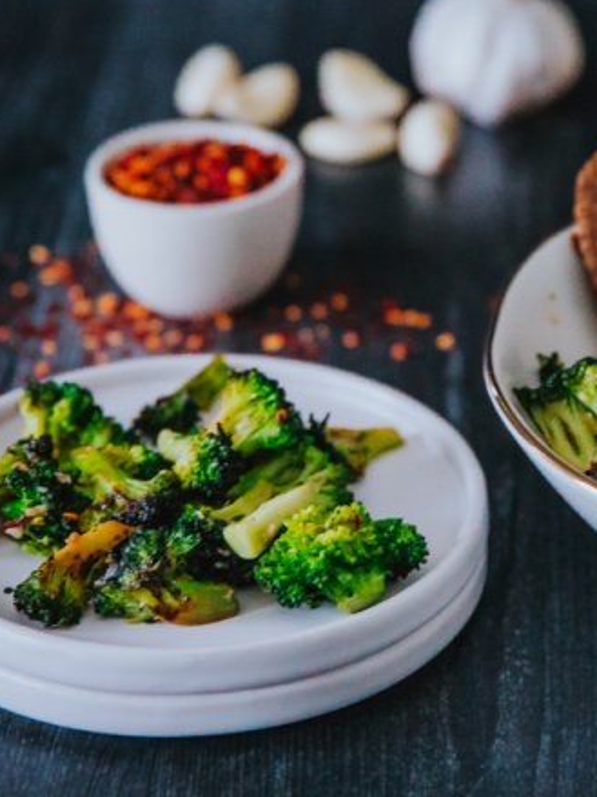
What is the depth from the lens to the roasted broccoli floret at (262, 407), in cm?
74.1
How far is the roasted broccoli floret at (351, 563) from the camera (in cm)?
70.4
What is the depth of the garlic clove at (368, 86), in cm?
98.0
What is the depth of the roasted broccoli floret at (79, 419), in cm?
75.0
